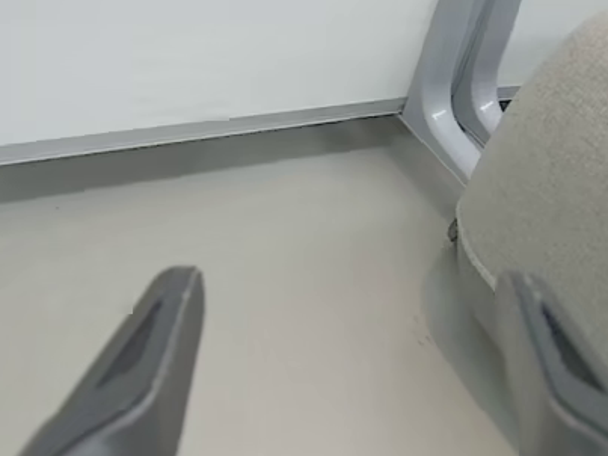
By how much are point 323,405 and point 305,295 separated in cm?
12.7

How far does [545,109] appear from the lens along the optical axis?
524mm

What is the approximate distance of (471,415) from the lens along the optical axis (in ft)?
2.049

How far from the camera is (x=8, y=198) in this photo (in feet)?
2.390

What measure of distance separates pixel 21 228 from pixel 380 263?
350mm

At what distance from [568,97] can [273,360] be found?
31.7cm

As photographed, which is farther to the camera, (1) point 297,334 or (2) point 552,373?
(1) point 297,334

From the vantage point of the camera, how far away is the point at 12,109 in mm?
645

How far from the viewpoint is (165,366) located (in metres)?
0.096

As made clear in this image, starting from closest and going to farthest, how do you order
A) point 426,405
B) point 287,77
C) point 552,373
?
1. point 552,373
2. point 426,405
3. point 287,77

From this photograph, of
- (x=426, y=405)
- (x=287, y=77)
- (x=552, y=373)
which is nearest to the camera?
(x=552, y=373)

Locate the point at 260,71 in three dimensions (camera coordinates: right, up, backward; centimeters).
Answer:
(-4.2, 15.1, -73.6)

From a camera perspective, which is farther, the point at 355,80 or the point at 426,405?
the point at 355,80

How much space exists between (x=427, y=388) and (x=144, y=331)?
0.569m

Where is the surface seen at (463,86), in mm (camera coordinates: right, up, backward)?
(183, 161, -855)

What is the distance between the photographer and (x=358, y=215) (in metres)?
0.807

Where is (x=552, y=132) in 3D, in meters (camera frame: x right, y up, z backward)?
(0.173, 0.067, -0.515)

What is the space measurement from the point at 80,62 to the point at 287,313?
28.1 centimetres

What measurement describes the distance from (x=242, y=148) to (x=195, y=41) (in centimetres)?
19.9

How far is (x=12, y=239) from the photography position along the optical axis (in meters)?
0.689

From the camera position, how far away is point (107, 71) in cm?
66.1

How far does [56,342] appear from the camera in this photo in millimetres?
609

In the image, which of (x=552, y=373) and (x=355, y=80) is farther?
(x=355, y=80)
